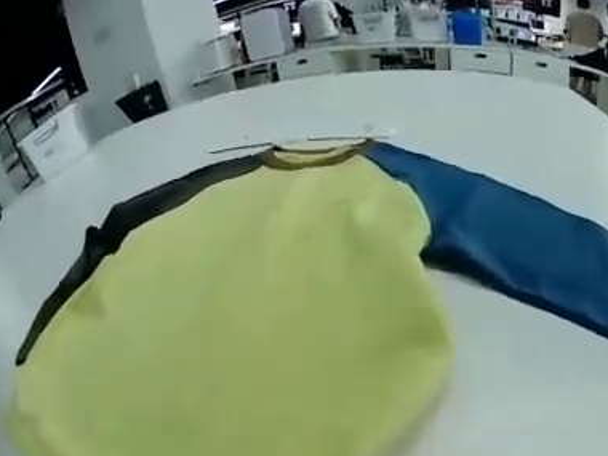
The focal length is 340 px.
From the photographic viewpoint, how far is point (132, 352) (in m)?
0.202

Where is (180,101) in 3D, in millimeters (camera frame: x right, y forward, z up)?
(-1028, 2547, 1095)

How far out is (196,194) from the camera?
1.266 ft

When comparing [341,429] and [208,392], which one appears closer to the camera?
[341,429]

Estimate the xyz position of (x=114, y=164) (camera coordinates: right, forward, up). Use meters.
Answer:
(-0.464, 0.732, 0.182)

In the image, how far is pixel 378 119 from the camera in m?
0.488

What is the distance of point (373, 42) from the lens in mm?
1989

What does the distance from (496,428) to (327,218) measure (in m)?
0.199

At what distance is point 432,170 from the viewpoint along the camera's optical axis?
1.031 ft

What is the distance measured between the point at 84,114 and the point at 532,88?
3.593 m

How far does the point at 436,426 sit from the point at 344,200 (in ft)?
0.668

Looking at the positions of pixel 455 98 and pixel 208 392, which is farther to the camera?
pixel 455 98

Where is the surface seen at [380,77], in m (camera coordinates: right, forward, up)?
(0.180, 0.799, 0.400)

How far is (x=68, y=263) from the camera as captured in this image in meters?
0.361

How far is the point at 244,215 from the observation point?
0.314 m

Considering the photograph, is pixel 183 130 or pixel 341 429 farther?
pixel 183 130

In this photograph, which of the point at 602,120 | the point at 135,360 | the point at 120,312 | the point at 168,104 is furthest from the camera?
the point at 168,104

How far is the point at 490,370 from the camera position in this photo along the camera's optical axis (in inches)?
5.49

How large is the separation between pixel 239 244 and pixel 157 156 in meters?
0.457

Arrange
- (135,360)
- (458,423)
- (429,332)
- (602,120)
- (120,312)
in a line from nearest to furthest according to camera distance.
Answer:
(458,423), (429,332), (135,360), (120,312), (602,120)

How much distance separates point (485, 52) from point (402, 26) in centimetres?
61.3

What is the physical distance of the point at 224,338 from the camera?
19.4cm

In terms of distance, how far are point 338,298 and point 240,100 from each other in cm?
82.3
